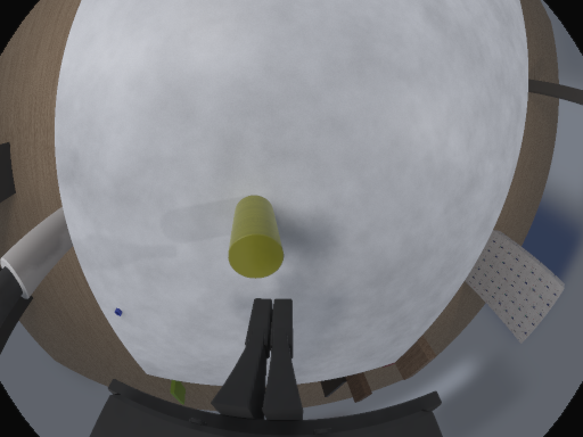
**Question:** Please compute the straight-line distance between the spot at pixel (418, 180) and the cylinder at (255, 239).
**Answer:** about 6 inches

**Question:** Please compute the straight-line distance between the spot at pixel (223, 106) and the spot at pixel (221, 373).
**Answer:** about 15 inches

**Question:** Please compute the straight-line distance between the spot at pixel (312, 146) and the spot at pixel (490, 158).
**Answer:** about 10 inches

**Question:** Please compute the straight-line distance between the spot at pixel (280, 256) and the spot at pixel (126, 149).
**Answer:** about 5 inches

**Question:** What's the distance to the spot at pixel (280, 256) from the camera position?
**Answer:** about 4 inches

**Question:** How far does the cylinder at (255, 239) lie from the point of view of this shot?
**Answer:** about 4 inches

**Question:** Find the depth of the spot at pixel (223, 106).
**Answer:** about 5 inches

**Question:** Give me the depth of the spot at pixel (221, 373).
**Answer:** about 11 inches

